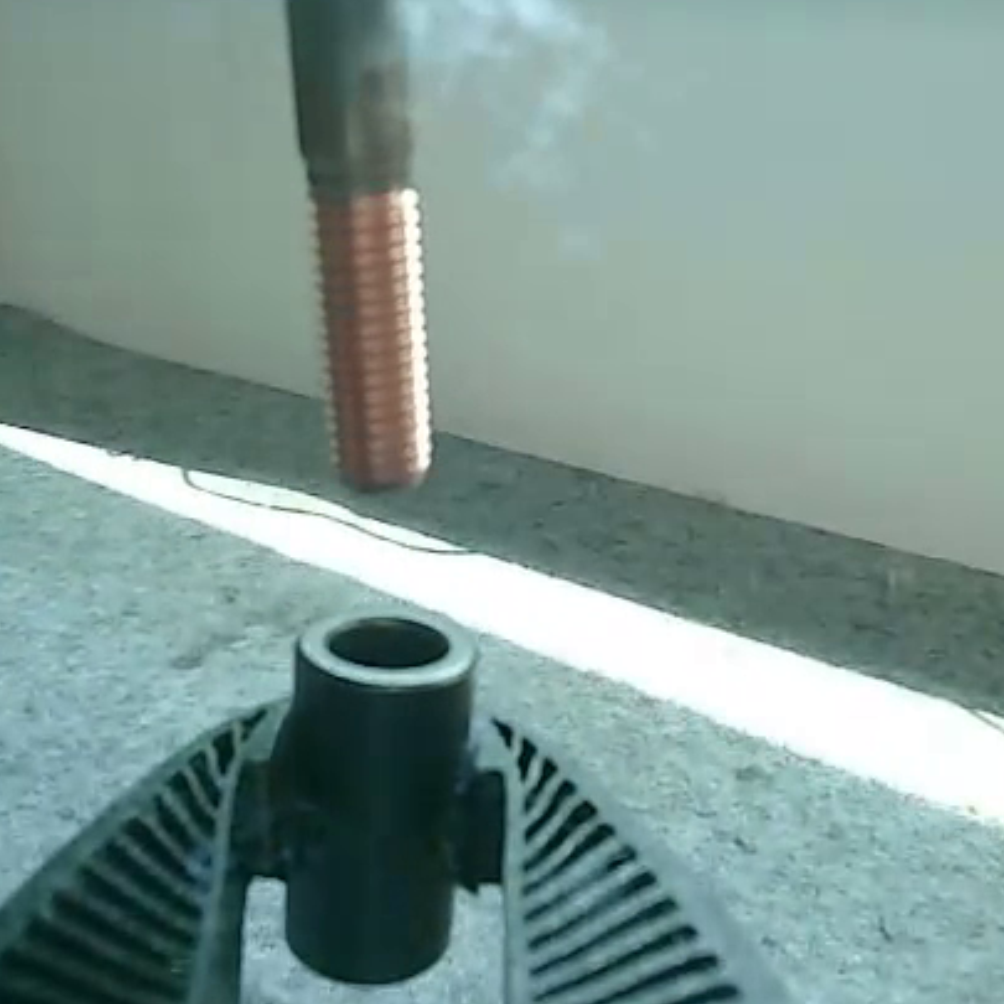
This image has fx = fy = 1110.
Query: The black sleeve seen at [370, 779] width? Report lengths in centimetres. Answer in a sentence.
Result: A gripper closing on the black sleeve seen at [370, 779] needs an opening of about 2.0 cm.
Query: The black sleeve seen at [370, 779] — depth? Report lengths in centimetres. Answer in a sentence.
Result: Looking through the camera, the black sleeve seen at [370, 779] is about 11.3 cm away.
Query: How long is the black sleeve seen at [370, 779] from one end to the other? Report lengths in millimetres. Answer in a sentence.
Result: The true length of the black sleeve seen at [370, 779], not its pixel size, is 40 mm.
